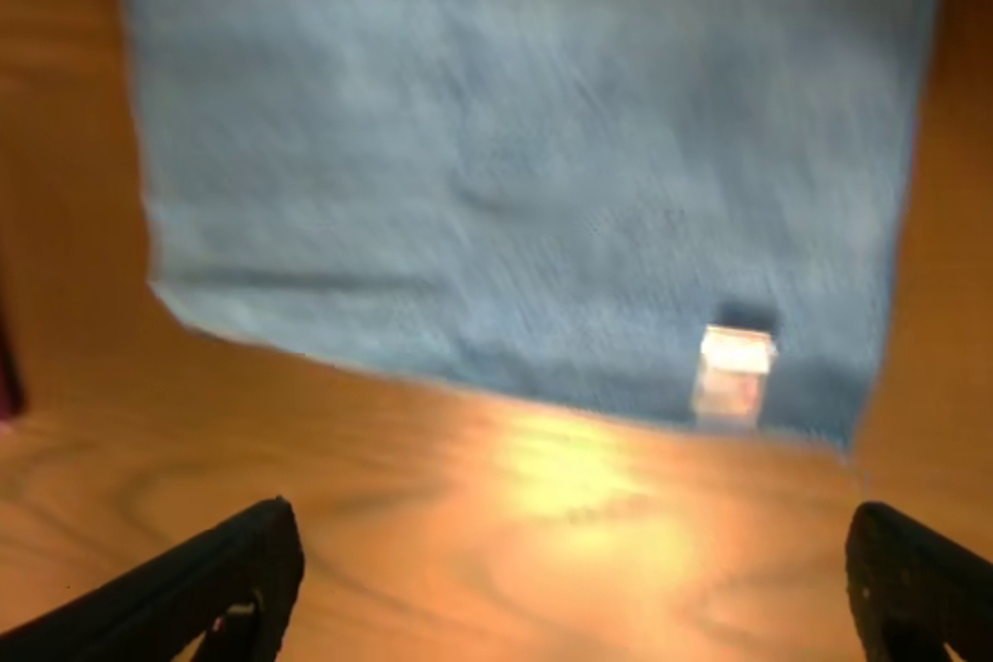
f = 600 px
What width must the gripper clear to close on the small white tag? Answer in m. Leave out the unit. 0.02
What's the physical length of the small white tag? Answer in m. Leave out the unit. 0.04
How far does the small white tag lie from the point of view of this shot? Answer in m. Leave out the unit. 0.21
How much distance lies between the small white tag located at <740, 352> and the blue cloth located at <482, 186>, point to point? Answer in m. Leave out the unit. 0.11
